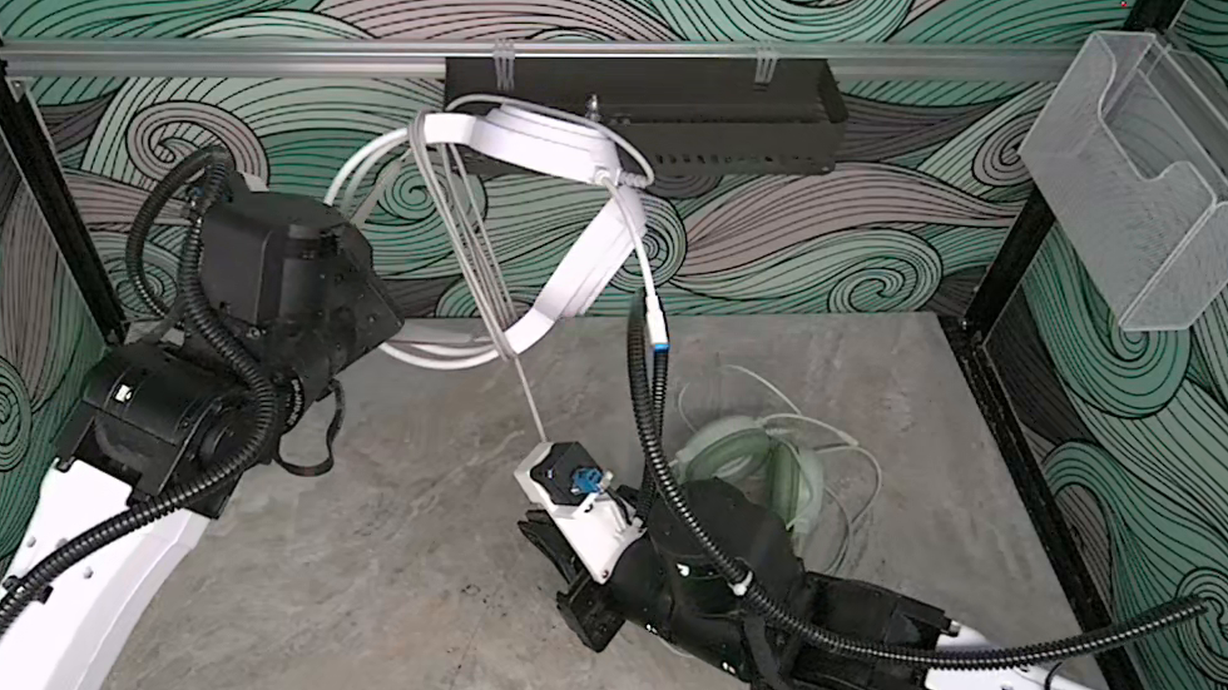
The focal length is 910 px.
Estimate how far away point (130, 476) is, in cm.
41.2
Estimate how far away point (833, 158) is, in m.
0.94
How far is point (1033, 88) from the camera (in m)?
1.03
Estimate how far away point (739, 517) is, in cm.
49.5
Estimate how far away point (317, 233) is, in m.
0.46
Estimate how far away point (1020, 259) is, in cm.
118.5
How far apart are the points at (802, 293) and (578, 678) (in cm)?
64.7
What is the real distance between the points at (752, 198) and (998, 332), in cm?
42.5
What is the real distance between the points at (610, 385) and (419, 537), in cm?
33.2
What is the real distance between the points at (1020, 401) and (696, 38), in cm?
66.3
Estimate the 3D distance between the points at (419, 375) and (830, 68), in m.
0.60
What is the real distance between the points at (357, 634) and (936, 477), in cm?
70.2
